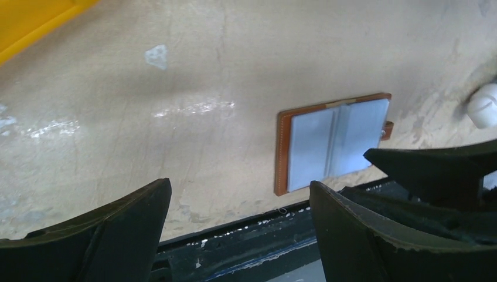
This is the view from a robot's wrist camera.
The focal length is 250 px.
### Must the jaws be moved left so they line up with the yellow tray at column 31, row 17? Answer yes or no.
yes

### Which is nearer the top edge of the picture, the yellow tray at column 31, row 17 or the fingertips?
the yellow tray at column 31, row 17

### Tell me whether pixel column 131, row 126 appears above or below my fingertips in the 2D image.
above

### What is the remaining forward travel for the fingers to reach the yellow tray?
about 36 mm

